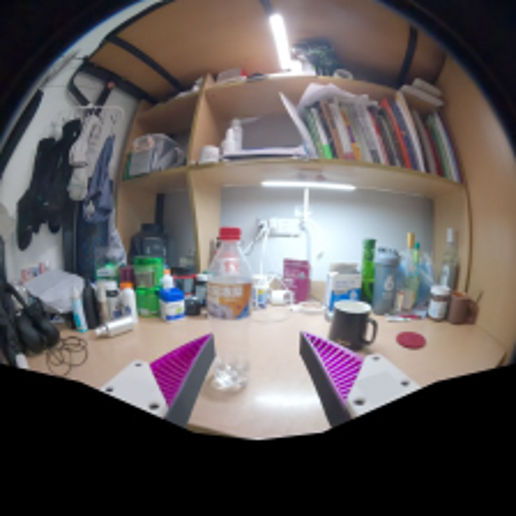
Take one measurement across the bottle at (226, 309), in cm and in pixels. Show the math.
Actual size ≈ 5.6 cm
Opposite edges: (208, 309), (249, 309)
Size in the image = 249 − 208 = 41 px
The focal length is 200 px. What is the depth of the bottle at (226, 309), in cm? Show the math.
Depth = focal length × actual size / size in the image = 200 × 5.6 / 41 = 27.3 cm
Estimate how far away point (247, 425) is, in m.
0.189
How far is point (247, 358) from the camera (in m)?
0.276
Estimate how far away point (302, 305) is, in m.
0.708
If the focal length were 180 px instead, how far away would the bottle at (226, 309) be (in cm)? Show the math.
Depth = focal length × actual size / size in the image = 180 × 5.6 / 41 = 24.6 cm
